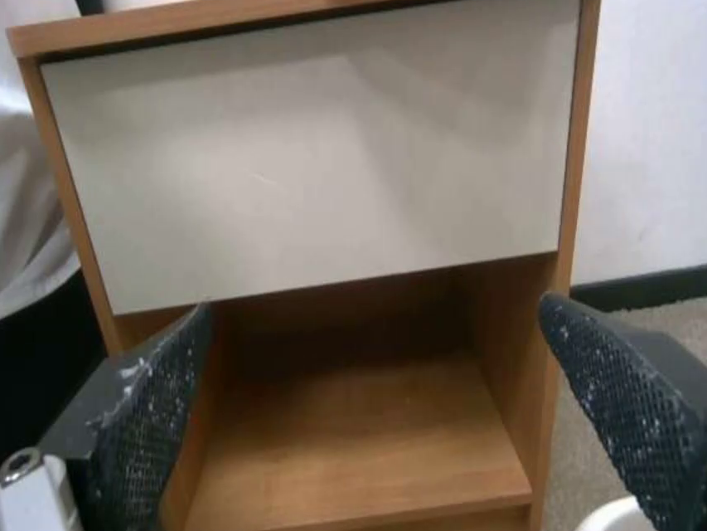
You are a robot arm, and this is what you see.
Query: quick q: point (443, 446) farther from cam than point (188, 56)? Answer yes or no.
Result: yes
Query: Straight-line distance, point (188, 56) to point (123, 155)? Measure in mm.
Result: 75
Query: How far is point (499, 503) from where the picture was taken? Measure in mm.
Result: 421
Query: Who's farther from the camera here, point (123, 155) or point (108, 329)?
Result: point (108, 329)
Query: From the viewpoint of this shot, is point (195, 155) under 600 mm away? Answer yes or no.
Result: yes
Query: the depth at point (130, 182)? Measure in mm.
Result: 290
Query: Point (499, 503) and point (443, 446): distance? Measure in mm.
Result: 76
